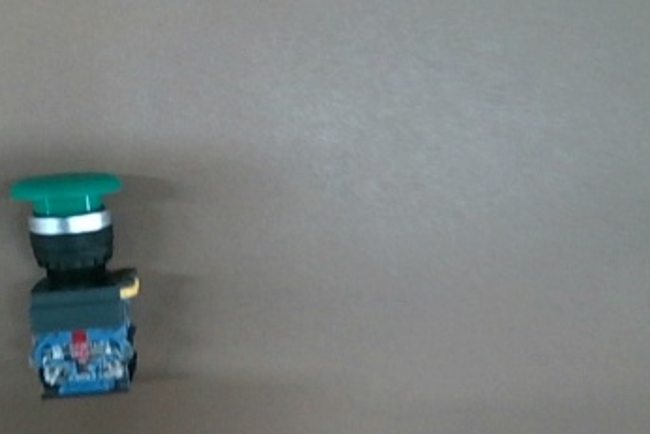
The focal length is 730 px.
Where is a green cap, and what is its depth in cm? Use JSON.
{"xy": [59, 194], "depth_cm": 24.3}
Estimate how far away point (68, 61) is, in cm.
26.4
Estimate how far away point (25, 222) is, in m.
0.277
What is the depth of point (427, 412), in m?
0.298
